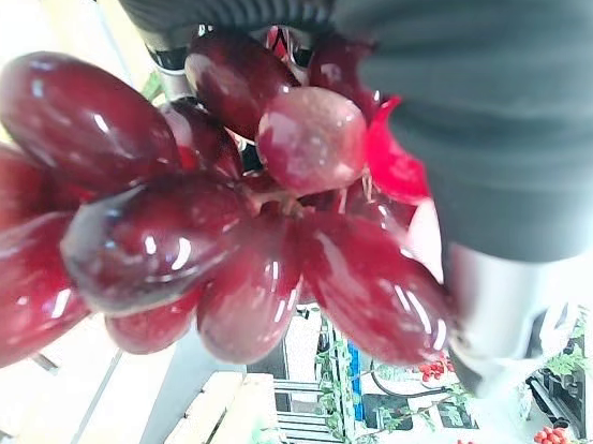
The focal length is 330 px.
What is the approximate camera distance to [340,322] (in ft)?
0.253

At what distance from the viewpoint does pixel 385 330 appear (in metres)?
0.068

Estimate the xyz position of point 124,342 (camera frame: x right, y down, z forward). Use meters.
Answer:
(-0.041, 0.029, 0.080)

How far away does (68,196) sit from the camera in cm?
7.8

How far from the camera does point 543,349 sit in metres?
0.068

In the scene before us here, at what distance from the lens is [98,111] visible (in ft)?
0.227

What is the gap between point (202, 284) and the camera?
76mm

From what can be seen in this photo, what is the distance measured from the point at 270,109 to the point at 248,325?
52 millimetres

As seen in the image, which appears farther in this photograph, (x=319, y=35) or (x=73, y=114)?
(x=319, y=35)

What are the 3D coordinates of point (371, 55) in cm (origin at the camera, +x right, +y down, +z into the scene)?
(1.3, -3.0, 6.1)

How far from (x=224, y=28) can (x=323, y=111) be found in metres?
0.040

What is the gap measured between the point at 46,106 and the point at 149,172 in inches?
0.86

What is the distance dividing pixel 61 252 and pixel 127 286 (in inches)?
0.62

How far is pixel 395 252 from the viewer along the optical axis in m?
0.070

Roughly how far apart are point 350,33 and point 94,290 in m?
0.066

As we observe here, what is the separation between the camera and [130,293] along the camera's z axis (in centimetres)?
6.2

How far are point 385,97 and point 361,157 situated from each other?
1.7cm

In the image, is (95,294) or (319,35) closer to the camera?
(95,294)

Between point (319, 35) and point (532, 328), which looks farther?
point (319, 35)

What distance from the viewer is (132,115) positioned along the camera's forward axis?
73mm

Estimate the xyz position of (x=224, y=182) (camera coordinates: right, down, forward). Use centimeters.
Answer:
(-1.7, -0.9, 8.0)
